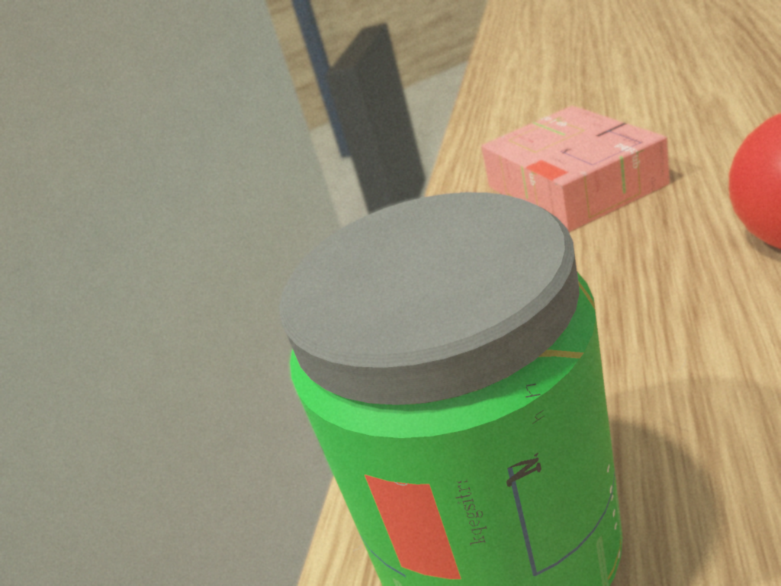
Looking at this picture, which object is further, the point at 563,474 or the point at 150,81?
the point at 150,81

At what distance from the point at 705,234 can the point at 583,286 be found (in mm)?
206

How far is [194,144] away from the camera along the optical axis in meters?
0.75

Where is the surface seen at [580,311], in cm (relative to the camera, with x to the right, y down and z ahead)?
(4.6, 0.5, 17.2)

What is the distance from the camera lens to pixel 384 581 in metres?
0.21

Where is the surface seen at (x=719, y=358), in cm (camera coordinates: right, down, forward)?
(13.3, 2.6, 28.2)

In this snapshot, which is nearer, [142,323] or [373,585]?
[373,585]

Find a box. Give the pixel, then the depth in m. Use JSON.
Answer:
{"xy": [577, 165], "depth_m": 0.385}

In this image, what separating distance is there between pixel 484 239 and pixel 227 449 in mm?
639

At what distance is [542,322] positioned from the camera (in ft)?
0.50

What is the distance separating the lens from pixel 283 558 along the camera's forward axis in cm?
85.3

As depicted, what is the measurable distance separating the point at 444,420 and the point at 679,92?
17.19 inches

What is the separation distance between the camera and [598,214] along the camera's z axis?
1.282ft

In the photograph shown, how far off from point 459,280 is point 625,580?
4.68 inches

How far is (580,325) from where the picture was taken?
16.8 cm

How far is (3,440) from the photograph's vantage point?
0.49 metres

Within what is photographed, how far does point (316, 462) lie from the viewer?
3.175ft

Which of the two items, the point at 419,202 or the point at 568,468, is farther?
the point at 419,202
